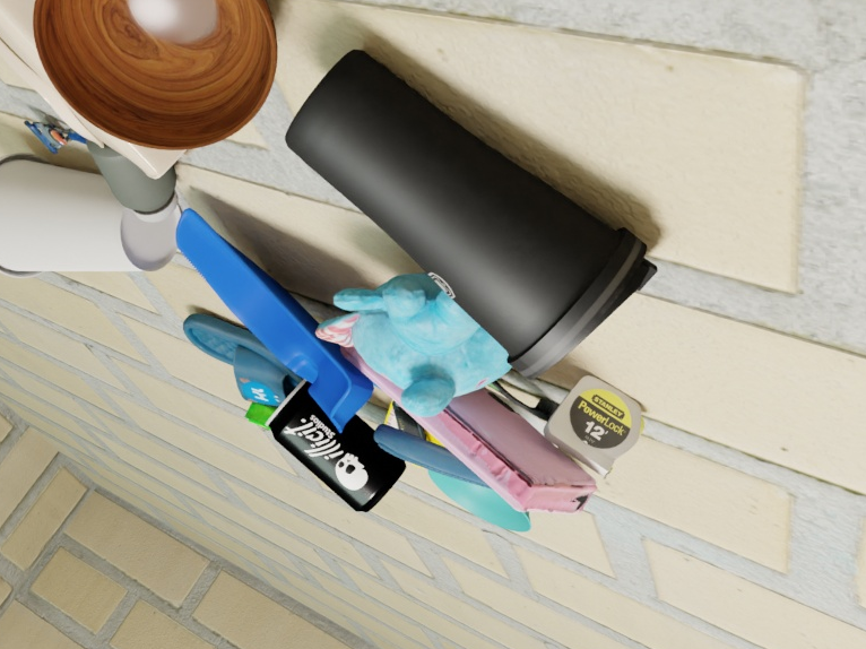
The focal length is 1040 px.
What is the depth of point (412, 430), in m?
1.017
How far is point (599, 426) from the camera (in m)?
0.793
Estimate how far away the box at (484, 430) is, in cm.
84.0
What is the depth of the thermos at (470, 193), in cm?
62.5
